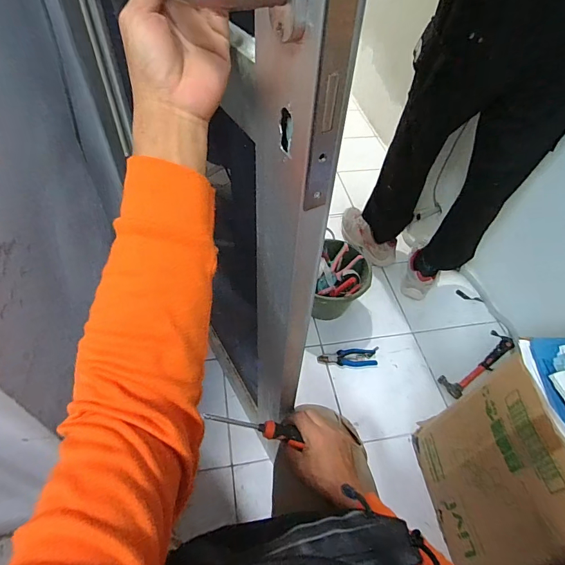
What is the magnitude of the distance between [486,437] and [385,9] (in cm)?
198.0

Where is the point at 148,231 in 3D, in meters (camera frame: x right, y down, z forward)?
(-0.105, -0.040, 0.296)

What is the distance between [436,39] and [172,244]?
2.791 ft

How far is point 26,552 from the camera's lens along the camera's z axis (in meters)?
0.210

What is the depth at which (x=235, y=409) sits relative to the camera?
3.307ft

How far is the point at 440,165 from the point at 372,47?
0.981 metres

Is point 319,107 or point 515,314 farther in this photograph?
point 515,314

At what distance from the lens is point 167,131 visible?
0.993 feet

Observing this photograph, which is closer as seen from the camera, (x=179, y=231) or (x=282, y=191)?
(x=179, y=231)

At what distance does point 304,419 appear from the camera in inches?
22.88

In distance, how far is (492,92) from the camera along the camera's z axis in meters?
0.835

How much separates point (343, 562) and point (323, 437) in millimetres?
224

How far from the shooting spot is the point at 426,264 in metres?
1.218

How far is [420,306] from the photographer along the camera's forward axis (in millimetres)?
1260

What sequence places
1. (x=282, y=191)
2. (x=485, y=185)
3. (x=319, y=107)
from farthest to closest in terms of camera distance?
(x=485, y=185), (x=282, y=191), (x=319, y=107)

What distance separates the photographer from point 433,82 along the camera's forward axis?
883 mm

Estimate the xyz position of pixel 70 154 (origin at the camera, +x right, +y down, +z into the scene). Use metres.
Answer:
(-0.373, -0.226, 0.662)

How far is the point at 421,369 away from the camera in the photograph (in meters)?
1.113

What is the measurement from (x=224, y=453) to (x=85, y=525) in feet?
2.563

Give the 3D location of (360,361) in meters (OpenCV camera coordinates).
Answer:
(0.232, 0.234, 1.117)

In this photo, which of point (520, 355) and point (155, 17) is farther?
point (520, 355)

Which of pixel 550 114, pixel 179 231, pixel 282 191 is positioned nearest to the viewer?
pixel 179 231

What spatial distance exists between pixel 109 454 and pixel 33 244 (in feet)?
1.194
